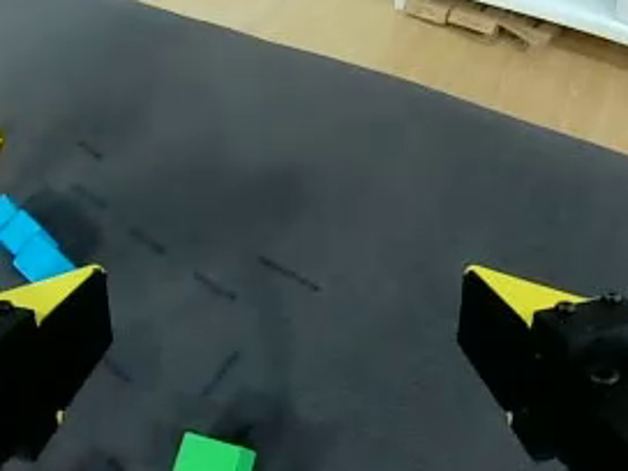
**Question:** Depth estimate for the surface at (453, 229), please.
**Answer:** 29.7 centimeters

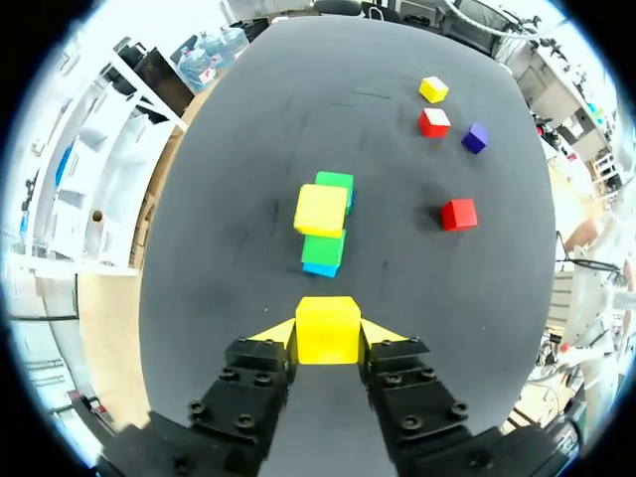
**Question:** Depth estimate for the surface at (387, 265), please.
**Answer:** 21.7 centimeters

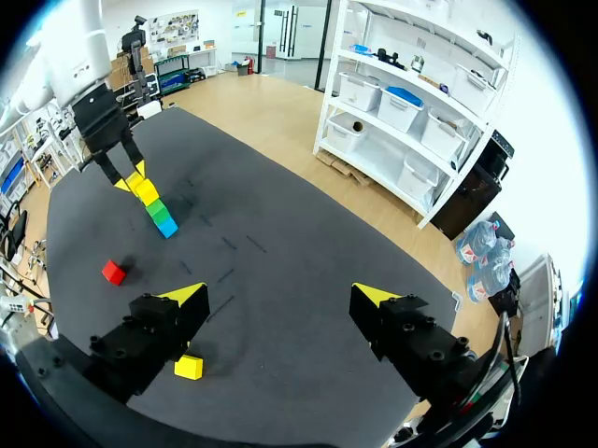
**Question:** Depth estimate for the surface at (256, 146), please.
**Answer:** 169.0 centimeters

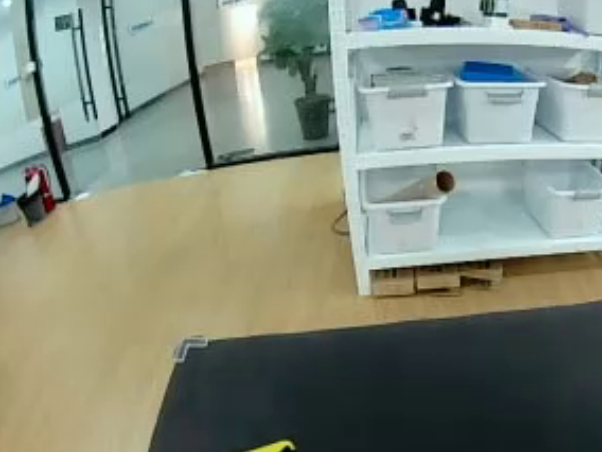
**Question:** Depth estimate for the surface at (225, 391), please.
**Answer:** 42.7 centimeters

